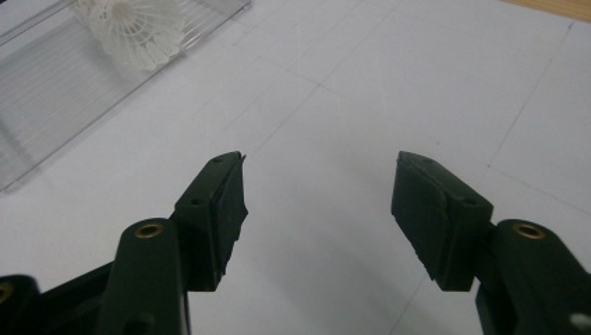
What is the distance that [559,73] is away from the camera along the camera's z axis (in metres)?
0.200

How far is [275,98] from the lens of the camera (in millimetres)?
219

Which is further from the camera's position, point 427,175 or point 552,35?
point 552,35

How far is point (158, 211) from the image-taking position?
7.28 inches

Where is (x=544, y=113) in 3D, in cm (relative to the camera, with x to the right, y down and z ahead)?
(15.4, -3.3, 18.5)

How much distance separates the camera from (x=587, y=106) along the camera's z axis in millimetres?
185

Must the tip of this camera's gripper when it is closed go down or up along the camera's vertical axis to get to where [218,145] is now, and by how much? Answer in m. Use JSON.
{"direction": "up", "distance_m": 0.021}

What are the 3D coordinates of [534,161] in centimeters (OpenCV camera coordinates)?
(13.6, -0.3, 17.1)

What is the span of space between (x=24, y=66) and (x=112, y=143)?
15.4 cm

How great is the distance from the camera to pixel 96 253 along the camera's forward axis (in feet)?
0.578

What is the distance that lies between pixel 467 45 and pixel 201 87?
0.203 meters

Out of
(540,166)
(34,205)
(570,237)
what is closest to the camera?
(570,237)

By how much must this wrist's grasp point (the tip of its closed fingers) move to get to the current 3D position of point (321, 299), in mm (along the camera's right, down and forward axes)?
(4, 58, 36)

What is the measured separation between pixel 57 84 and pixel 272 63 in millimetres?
188

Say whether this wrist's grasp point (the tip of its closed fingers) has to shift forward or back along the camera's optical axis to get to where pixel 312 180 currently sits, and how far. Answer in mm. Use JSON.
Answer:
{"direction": "forward", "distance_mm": 69}

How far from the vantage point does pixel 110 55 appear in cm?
27.1

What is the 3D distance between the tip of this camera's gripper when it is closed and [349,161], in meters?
0.078

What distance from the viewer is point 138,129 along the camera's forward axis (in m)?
0.222

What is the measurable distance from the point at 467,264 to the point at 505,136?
14.2cm

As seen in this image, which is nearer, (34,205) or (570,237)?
(570,237)

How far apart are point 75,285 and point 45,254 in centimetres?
15.9

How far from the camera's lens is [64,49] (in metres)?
0.285

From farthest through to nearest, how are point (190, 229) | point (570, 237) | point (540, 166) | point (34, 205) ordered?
point (34, 205)
point (540, 166)
point (570, 237)
point (190, 229)

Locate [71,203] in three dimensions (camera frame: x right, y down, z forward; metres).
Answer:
(-0.145, 0.023, 0.196)

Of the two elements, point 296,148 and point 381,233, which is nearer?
point 381,233

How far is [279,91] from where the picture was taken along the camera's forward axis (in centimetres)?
22.2
